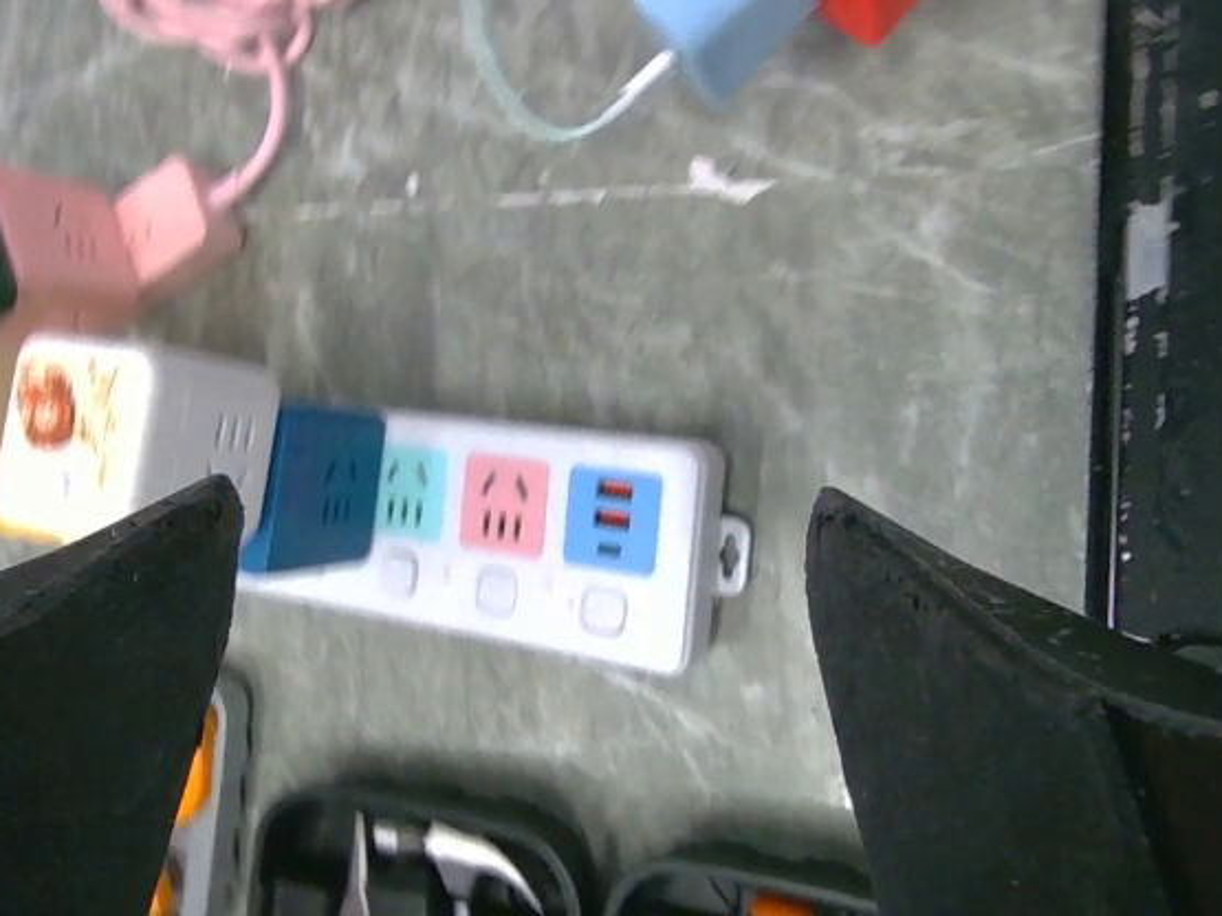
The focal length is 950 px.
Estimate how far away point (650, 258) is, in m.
0.358
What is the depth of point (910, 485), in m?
0.318
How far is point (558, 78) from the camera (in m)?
0.376
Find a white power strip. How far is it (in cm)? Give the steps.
Location: (511, 520)
Edges: (481, 637), (524, 426)
Size in pixels = sqrt((524 - 481)**2 + (637 - 426)**2) = 215 px
True size ~ 7.8 cm
Depth = focal length * true size / size in pixels = 950 * 7.8 / 215 = 34.5 cm
